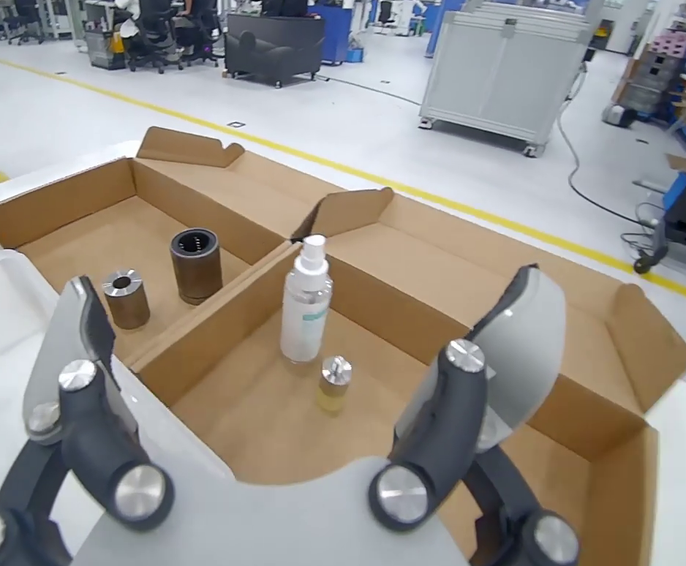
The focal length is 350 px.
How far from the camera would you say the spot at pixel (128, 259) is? 41.0 centimetres.
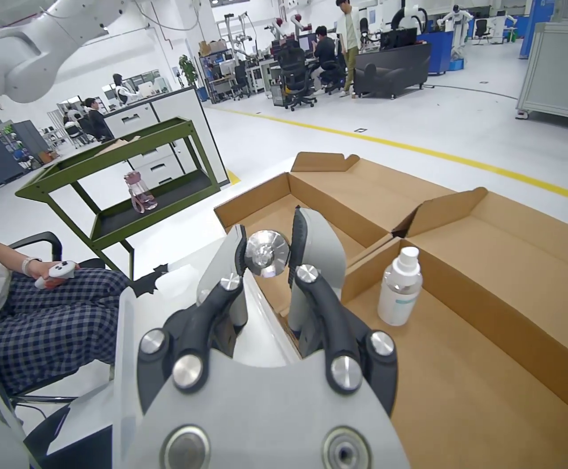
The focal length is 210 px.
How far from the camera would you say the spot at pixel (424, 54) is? 299.0 centimetres.
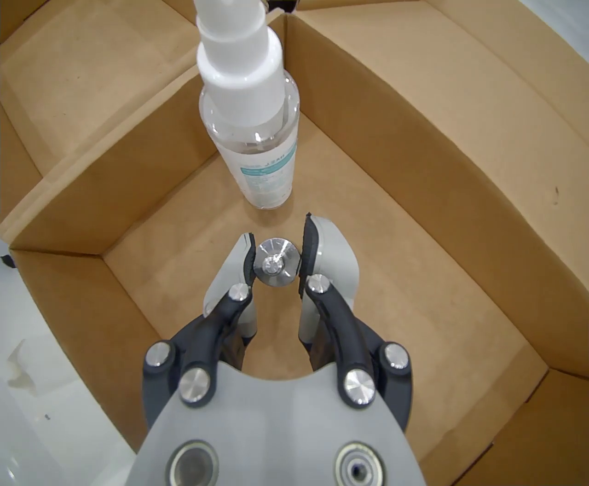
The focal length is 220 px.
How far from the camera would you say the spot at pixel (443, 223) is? 14.8 centimetres.
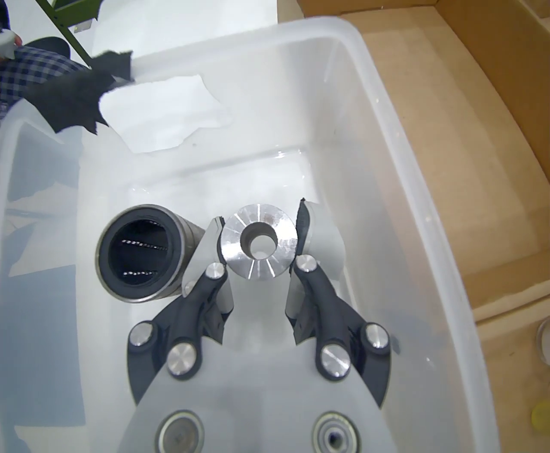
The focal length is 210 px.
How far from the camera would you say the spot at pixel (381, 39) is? 21.4 centimetres.
